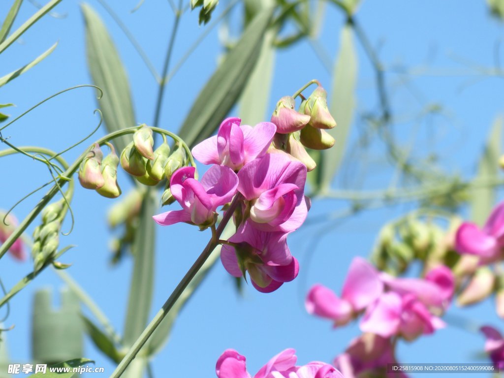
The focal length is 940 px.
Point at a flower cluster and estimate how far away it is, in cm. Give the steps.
Pixel: (255, 198)
Opposite edges: (218, 128), (279, 286)
Size in pixels = √((279 − 218)² + (286 − 128)²) = 169 px
True size ≈ 4.7 cm
Depth = focal length × true size ÷ size in pixels = 940 × 4.7 ÷ 169 = 26.1 cm
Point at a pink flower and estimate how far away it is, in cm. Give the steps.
Pixel: (235, 144)
Opposite edges: (194, 156), (274, 132)
Size in pixels = √((274 − 194)² + (156 − 132)²) = 84 px
True size ≈ 2.4 cm
Depth = focal length × true size ÷ size in pixels = 940 × 2.4 ÷ 84 = 26.9 cm
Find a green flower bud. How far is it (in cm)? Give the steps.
Pixel: (110, 175)
Opposite edges: (109, 197), (110, 144)
Size in pixels = √((110 − 109)² + (197 − 144)²) = 53 px
True size ≈ 1.6 cm
Depth = focal length × true size ÷ size in pixels = 940 × 1.6 ÷ 53 = 28.4 cm
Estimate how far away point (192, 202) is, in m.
0.26
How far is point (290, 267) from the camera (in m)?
0.26
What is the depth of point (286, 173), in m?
0.26
